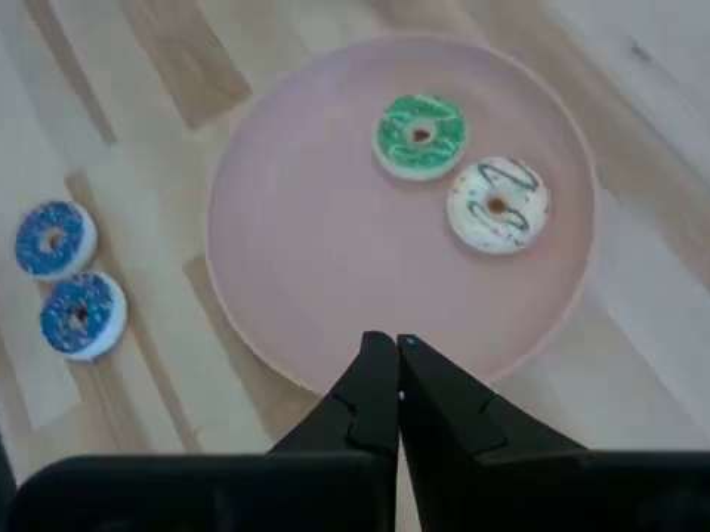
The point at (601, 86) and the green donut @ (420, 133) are 10.6 cm apart.
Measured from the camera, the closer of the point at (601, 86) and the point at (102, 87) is the point at (601, 86).
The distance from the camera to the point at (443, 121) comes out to 24.8 cm.
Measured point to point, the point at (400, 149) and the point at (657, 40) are 15.8 cm apart.
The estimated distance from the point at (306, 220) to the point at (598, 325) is 15.8 cm.
